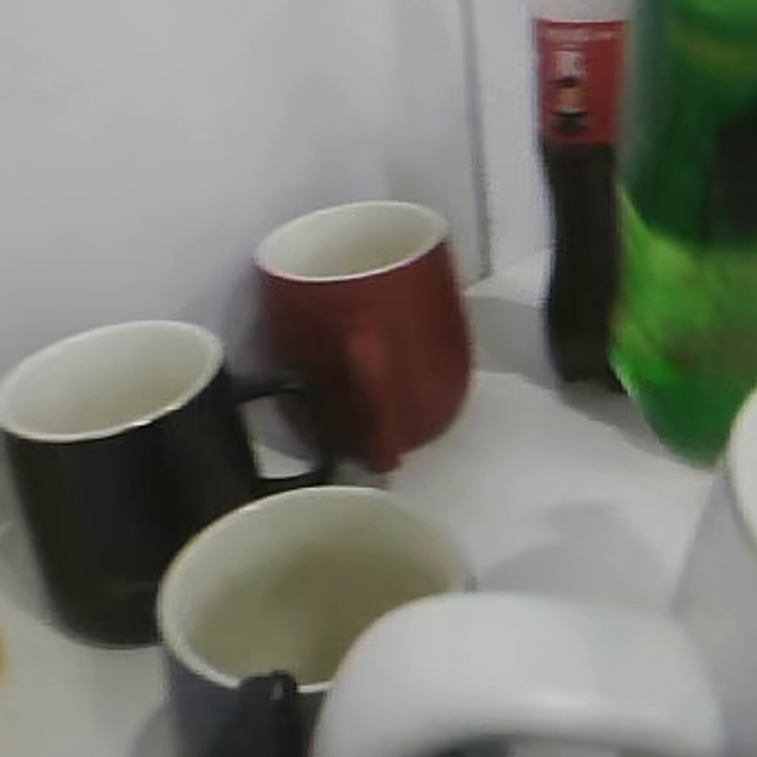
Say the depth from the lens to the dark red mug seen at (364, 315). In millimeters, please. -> 423mm
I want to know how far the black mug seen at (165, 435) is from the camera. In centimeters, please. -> 36.0cm
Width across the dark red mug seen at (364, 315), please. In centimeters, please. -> 8.1cm
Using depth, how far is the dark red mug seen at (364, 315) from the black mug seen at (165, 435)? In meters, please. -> 0.105m
